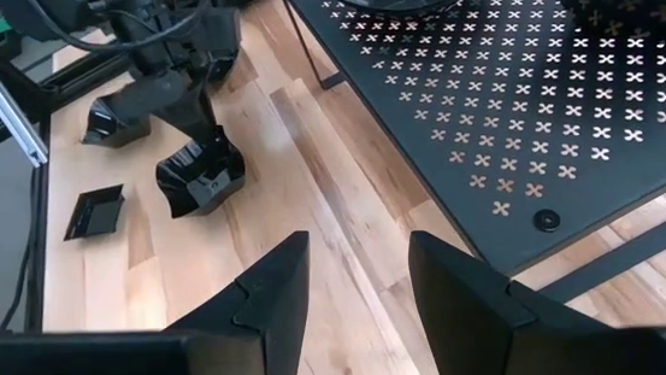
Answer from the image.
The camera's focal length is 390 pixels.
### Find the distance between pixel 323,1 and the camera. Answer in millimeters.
Depth: 278 mm.

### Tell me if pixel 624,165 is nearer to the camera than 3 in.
Nope

